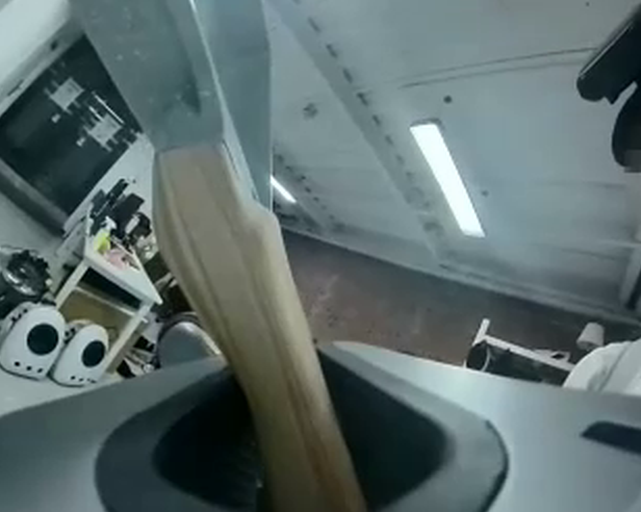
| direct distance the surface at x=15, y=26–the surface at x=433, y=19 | 356 centimeters |
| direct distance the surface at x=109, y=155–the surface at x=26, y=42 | 212 centimeters |
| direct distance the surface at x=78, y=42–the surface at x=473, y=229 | 564 centimeters |
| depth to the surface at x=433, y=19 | 140 centimeters |
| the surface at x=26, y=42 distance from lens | 198 centimeters |
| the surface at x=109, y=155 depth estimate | 398 centimeters |
